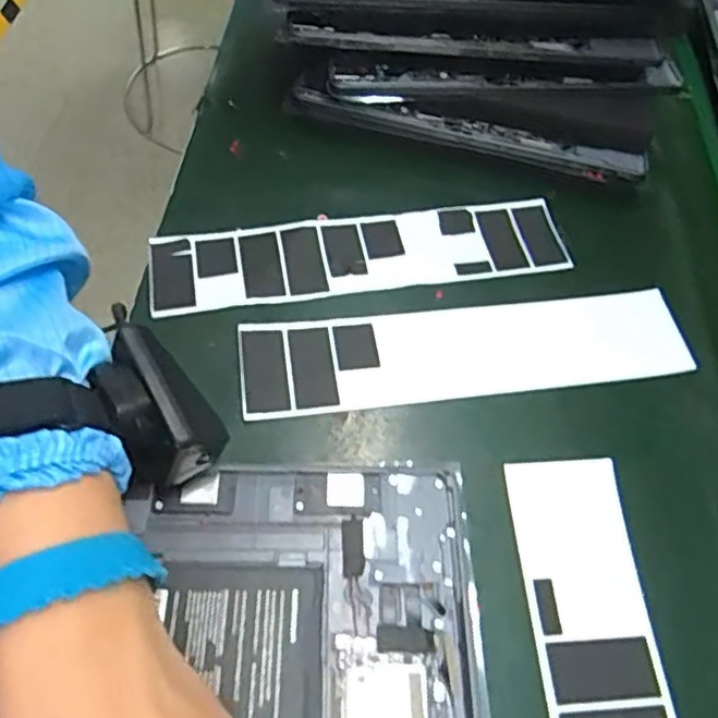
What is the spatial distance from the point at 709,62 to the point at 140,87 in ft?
3.852

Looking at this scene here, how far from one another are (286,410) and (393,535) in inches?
3.55

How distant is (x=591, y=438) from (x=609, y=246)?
0.461ft

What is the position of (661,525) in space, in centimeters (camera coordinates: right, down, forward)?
(16.0, 8.5, 37.2)

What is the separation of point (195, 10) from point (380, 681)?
4.956 feet

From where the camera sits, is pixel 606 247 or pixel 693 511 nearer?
pixel 693 511

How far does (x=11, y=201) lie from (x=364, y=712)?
0.888 feet

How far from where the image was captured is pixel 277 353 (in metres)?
0.386

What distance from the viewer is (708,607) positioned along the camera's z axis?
35.9cm

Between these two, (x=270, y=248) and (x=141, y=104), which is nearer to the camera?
(x=270, y=248)

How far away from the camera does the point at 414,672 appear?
0.300 m

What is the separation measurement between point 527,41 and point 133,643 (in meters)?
0.393

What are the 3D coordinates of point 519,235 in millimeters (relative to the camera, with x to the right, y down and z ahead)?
(108, -86, 446)

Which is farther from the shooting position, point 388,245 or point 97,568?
point 388,245

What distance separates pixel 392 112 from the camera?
45.1 centimetres

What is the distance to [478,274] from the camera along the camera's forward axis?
430mm

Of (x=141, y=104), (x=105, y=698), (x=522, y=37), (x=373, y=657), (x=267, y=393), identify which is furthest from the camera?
(x=141, y=104)

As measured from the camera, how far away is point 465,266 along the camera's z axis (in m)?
0.427

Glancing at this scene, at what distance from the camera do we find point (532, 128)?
453mm

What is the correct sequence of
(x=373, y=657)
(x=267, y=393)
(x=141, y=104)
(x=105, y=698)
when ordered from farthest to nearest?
(x=141, y=104) > (x=267, y=393) > (x=373, y=657) > (x=105, y=698)

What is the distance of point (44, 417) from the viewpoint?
10.27 inches

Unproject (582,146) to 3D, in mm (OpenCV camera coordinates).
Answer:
(158, -152, 455)

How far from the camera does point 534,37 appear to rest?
0.417 metres
